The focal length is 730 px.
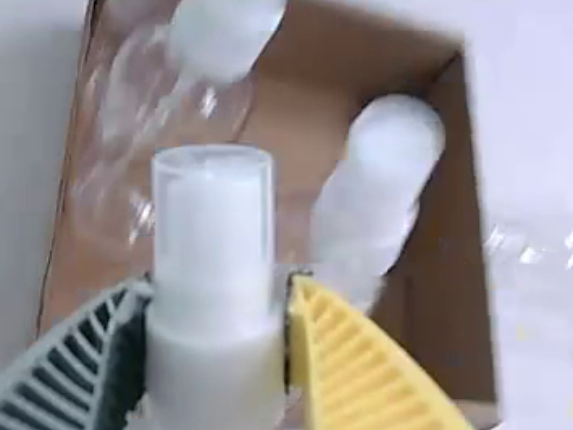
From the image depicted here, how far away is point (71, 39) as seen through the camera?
348 millimetres

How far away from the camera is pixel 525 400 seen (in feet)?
1.167

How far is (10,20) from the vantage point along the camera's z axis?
0.339 metres

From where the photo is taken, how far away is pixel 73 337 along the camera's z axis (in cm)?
10.6

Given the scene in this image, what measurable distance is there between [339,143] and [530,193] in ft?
0.378

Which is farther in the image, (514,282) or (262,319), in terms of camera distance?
(514,282)

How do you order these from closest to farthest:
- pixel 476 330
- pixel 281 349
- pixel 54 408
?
pixel 54 408 < pixel 281 349 < pixel 476 330

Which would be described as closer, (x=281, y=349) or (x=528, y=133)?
(x=281, y=349)

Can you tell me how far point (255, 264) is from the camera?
0.379ft

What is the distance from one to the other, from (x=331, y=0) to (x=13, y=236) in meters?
0.178

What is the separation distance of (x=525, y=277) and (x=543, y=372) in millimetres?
49

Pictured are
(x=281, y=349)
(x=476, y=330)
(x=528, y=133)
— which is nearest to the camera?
(x=281, y=349)

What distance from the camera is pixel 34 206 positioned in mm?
308

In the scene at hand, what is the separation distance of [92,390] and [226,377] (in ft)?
0.088

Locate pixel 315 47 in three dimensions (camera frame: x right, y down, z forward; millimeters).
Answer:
(15, -84, 367)

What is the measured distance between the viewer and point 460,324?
0.308 m

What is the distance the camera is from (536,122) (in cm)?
44.6

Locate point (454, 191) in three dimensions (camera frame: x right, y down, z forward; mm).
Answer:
(76, -11, 336)

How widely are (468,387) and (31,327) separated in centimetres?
17.5

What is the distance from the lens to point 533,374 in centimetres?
36.4

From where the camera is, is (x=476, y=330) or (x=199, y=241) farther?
(x=476, y=330)

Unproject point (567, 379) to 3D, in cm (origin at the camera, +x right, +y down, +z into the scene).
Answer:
(13.7, 8.0, 37.2)
